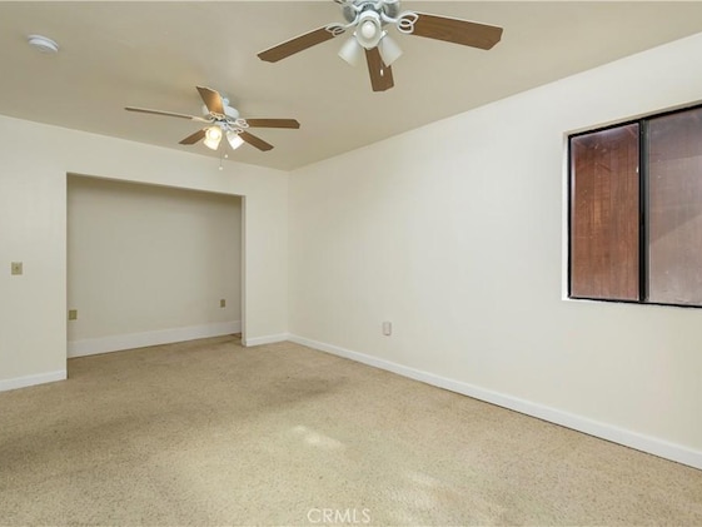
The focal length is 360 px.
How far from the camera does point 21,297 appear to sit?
353 centimetres

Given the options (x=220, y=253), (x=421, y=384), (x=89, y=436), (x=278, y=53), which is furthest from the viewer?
(x=220, y=253)

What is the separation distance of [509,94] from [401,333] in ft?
7.75

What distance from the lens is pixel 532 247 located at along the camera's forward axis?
8.87ft

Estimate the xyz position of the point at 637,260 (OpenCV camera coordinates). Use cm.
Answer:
(189, -2, 230)

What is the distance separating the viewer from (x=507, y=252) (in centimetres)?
285

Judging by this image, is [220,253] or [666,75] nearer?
[666,75]

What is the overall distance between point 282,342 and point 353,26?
4232mm

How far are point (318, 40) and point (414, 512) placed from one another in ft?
7.36

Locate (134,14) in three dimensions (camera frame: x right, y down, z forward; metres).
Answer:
(-1.12, -1.30, 1.95)

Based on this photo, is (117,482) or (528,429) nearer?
(117,482)

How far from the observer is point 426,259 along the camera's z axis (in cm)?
346

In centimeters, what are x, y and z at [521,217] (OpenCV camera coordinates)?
(133, -36, 277)

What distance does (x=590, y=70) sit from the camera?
94.6 inches

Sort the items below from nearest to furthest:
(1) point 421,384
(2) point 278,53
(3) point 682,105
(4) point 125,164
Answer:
1. (2) point 278,53
2. (3) point 682,105
3. (1) point 421,384
4. (4) point 125,164

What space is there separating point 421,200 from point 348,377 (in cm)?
189

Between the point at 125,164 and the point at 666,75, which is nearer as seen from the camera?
the point at 666,75

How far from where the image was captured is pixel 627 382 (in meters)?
2.24

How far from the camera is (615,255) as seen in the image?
2401 millimetres

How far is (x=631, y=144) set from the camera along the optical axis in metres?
2.34

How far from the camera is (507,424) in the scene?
255 centimetres

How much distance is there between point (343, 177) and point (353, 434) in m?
2.94

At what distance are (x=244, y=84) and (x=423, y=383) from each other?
9.69 feet
